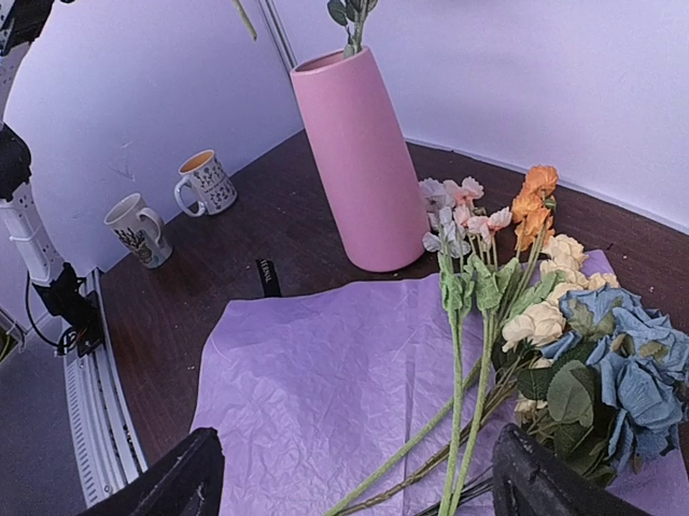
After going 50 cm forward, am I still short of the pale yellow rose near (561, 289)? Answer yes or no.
no
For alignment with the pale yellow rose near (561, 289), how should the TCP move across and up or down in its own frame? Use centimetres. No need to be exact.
right by 20 cm and down by 7 cm
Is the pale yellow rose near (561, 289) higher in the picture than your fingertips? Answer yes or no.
yes
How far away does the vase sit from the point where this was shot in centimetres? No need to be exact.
approximately 36 cm
